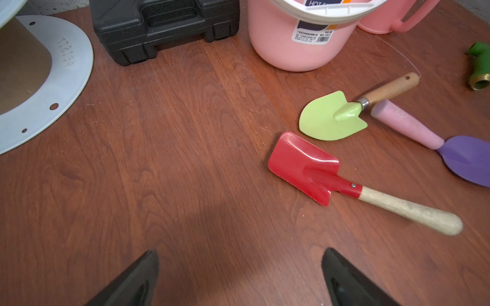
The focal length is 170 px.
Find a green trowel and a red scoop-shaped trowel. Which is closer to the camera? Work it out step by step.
Green trowel: pixel (330, 120), depth ≈ 26.3 cm
Red scoop-shaped trowel: pixel (300, 163), depth ≈ 23.1 cm
Compare the depths: 23.1 < 26.3
Closer to the camera: red scoop-shaped trowel
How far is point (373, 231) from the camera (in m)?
0.209
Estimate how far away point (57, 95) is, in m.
0.268
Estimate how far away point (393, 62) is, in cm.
31.6
